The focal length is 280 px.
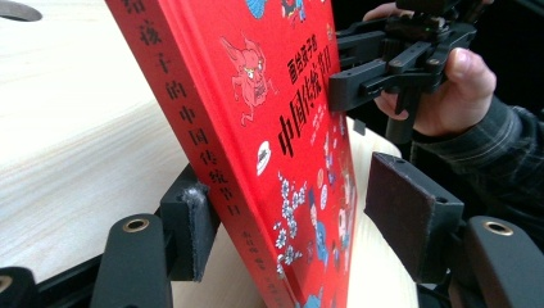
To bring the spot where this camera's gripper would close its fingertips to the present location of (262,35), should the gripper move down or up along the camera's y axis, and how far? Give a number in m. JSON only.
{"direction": "up", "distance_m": 0.043}

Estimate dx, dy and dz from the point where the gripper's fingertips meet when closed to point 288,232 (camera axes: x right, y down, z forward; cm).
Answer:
(-0.4, 1.8, -2.3)

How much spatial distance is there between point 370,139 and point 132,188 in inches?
14.48

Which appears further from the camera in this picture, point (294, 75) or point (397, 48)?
point (397, 48)

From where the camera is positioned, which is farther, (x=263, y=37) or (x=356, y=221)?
(x=356, y=221)

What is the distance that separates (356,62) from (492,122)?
14.3 centimetres

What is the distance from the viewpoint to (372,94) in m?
0.18

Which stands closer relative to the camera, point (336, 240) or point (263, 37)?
point (263, 37)

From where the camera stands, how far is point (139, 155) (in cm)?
23.5

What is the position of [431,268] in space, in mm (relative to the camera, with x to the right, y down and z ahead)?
(42, 30, 73)

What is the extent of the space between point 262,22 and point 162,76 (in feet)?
0.14

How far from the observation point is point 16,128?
205 millimetres

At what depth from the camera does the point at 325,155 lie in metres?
0.17

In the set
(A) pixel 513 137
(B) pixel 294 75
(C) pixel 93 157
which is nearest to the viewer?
(B) pixel 294 75

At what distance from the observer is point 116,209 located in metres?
0.19

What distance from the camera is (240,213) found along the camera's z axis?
0.07 m

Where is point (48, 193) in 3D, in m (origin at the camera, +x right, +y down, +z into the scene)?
(-0.146, 0.025, 0.180)

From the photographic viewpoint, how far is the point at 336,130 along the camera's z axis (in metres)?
0.20

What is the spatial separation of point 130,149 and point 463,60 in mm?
262

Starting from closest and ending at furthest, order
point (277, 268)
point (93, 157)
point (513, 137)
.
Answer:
point (277, 268)
point (93, 157)
point (513, 137)

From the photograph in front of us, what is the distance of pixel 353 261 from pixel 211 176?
0.20 m

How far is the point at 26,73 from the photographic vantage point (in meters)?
0.25

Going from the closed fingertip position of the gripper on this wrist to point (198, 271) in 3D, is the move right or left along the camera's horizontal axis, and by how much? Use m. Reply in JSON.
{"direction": "left", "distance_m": 0.028}

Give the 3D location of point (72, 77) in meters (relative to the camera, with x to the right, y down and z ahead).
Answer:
(-0.197, -0.075, 0.272)

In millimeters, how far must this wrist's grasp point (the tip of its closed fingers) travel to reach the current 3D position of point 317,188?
32

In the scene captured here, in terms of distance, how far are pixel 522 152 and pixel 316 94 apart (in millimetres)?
254

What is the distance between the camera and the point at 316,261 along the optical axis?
0.12 metres
